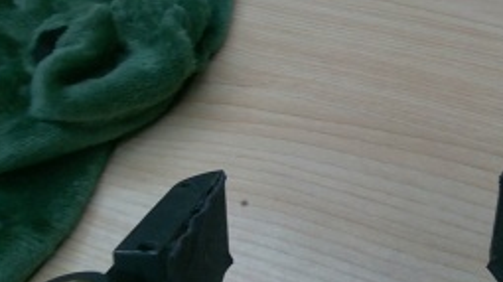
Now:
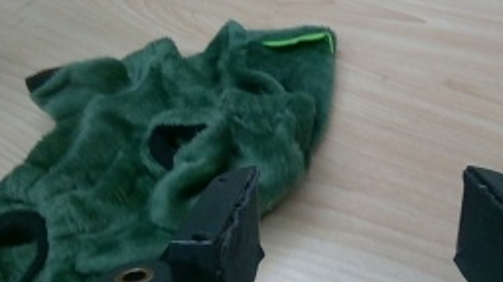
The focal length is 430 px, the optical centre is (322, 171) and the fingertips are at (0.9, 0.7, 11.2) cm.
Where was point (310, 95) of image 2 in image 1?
out of view
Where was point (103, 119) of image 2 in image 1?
out of view
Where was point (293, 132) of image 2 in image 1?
[181, 20]
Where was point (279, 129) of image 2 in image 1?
[165, 18]
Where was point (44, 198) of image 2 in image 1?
out of view
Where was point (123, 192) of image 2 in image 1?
[4, 100]
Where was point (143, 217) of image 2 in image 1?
[24, 116]
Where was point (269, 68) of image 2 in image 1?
out of view
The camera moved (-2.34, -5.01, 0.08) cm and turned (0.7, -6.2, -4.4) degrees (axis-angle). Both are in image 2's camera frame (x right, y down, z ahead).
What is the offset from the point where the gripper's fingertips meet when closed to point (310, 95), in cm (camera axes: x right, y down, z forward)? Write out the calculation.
Same point in image 1: out of view, so can't triangulate
Depth ~ 22.1 cm
Right of the camera = (x - centre x) * depth / focal length = (310 - 322) * 22.1 / 430 = -0.6 cm
Down from the camera = (y - centre y) * depth / focal length = (95 - 171) * 22.1 / 430 = -3.9 cm
From the fingertips = (right, down, depth) - fingertips = (-0.6, -3.9, 22.1) - (0.9, 0.7, 11.2) = (-1.5, -4.6, 10.9) cm
Is that point where the fingertips would close? no
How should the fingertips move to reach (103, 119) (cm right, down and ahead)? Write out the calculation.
Same point in image 1: out of view, so can't triangulate
Depth ~ 23.0 cm
Right of the camera = (x - centre x) * depth / focal length = (103 - 322) * 23.0 / 430 = -11.7 cm
Down from the camera = (y - centre y) * depth / focal length = (119 - 171) * 23.0 / 430 = -2.8 cm
From the fingertips = (right, down, depth) - fingertips = (-11.7, -2.8, 23.0) - (0.9, 0.7, 11.2) = (-12.6, -3.5, 11.8) cm
Is that point where the fingertips would close? no
